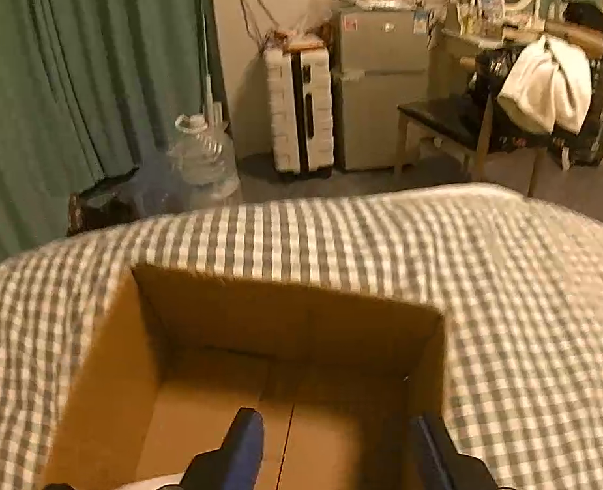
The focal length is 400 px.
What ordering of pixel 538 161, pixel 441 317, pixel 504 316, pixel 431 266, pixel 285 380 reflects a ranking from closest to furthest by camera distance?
pixel 441 317 < pixel 285 380 < pixel 504 316 < pixel 431 266 < pixel 538 161

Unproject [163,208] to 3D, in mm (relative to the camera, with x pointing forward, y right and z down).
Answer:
(1777, -631, -185)

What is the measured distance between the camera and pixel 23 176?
146.2 cm

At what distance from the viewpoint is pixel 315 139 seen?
6.001ft

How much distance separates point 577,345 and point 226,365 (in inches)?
13.63

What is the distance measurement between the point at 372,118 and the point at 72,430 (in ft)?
6.07

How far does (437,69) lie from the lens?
1.87 meters

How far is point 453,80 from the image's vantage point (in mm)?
1884

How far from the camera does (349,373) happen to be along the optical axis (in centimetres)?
31.5

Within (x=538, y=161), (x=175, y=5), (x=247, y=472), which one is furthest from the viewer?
(x=175, y=5)

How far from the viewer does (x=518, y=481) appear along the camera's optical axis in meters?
0.24

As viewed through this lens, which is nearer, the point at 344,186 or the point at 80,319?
the point at 80,319

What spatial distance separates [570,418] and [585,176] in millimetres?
2217

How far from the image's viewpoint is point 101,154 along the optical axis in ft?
6.93

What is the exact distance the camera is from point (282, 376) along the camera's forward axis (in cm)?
31.6

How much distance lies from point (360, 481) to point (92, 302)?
0.30 m

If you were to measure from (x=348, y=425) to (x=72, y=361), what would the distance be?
259mm

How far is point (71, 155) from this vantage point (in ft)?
6.41

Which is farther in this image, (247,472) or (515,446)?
(515,446)

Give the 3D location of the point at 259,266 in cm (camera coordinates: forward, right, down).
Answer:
(39.1, -4.1, 2.1)

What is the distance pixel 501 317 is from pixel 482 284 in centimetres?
4.7

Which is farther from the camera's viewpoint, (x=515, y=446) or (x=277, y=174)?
(x=277, y=174)

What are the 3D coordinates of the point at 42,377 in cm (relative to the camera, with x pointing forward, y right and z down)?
(32.0, -25.9, 11.6)
